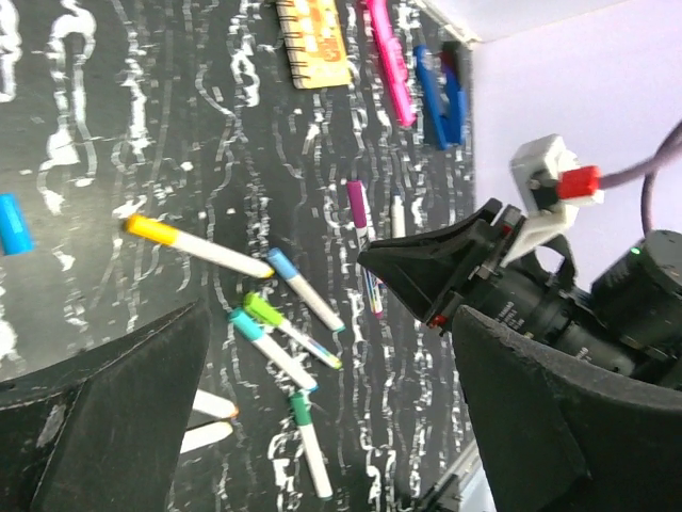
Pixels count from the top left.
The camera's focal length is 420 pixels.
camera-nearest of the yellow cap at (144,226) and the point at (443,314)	The yellow cap at (144,226).
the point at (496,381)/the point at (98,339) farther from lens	The point at (98,339).
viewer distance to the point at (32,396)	7 cm.
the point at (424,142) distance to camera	60 cm.
